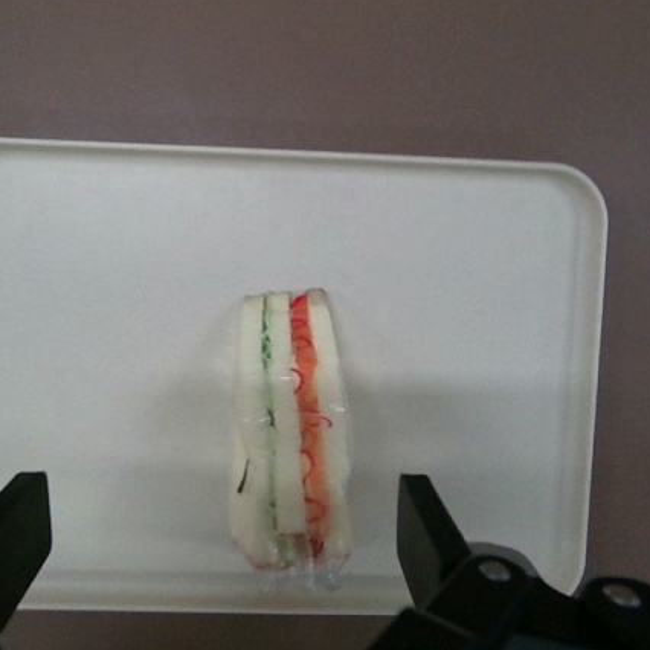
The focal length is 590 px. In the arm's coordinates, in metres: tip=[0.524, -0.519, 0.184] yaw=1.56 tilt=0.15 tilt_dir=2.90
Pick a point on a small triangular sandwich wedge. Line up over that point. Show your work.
Small triangular sandwich wedge: pixel (290, 453)
Where the gripper would land: (236, 405)
Error right in the image: about 0.022 m
Error up in the image: about -0.019 m
Image right, in the arm's axes = (cos(yaw), sin(yaw)) = (cos(1.56), sin(1.56)) = (0.011, 1.000)
Image up, in the arm's axes = (-sin(yaw), cos(yaw)) = (-1.000, 0.011)
Move = error right * image right + error up * image up = 0.022 * (0.011, 1.000) + (-0.019) * (-1.000, 0.011) = (0.019, 0.022) m
New position = tip + move = (0.524, -0.519) + (0.019, 0.022) = (0.543, -0.497) m
Distance to move = sqrt(0.019^2 + 0.022^2) = 0.029 m
Already lined up (within 0.02 m)? 0.029 >= 0.02, so no
